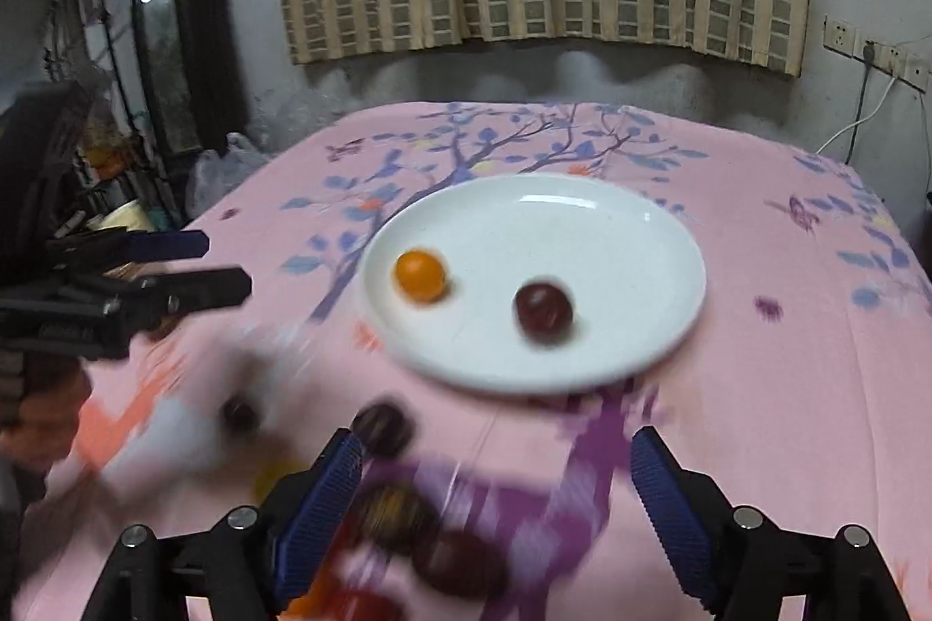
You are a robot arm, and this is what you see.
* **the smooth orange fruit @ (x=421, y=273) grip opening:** 36 mm.
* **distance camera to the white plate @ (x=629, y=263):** 317 mm.
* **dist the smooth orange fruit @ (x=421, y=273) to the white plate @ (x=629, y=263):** 160 mm.
